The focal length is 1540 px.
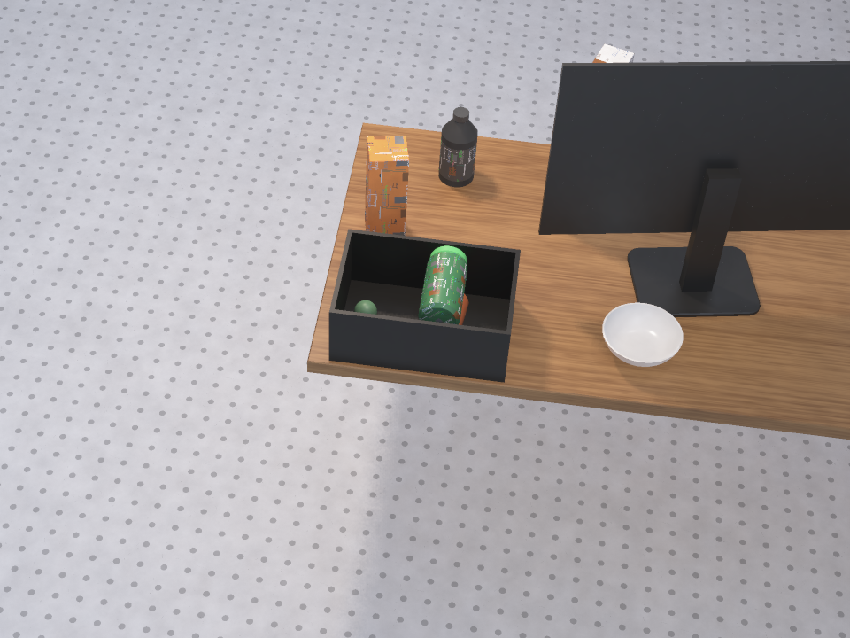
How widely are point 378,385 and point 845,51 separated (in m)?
1.85

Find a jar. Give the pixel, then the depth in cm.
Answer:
(444, 286), 254.4 cm

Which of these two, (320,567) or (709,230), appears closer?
(709,230)

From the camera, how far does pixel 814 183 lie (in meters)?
2.61

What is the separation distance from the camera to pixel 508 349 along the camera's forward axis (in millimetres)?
2531

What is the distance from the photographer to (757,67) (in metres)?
2.42

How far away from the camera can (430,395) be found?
3.44 metres

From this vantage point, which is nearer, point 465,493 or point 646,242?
point 646,242

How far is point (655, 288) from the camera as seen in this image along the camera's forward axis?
2747 millimetres

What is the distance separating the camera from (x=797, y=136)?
2.53 m

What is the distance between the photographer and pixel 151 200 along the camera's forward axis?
3.83 metres

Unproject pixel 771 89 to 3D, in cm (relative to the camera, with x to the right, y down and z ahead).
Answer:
(55.3, -36.7, 244.9)

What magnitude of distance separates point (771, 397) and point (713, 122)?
0.48 metres

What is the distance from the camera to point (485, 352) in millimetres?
2542

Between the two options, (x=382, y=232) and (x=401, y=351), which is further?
(x=382, y=232)

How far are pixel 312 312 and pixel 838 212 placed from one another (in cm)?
136.3

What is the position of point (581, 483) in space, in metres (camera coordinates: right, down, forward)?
(0.335, 0.352, 3.293)

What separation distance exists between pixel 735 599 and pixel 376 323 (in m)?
1.08

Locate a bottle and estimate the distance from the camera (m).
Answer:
(458, 150), 2.851 m
